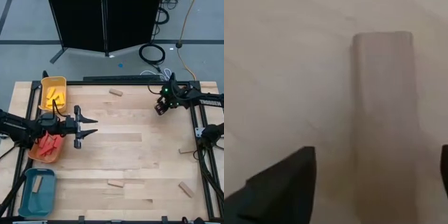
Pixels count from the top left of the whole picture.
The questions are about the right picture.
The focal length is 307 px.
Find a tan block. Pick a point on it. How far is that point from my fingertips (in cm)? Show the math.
Where the fingertips would meet: at (381, 157), depth ~ 10.9 cm
Tan block: at (384, 123), depth ~ 13.5 cm
Forward = object depth - fingertip depth = 13.5 - 10.9 = 2.6 cm
Right of the fingertips ~ 0.4 cm
Down from the fingertips ~ -1.1 cm
Straight-line distance = sqrt(forward**2 + right**2 + down**2) = sqrt(2.6**2 + 0.4**2 + (-1.1)**2) = 2.9 cm
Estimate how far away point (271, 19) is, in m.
0.139
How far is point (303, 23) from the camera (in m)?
0.140
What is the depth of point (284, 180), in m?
0.077
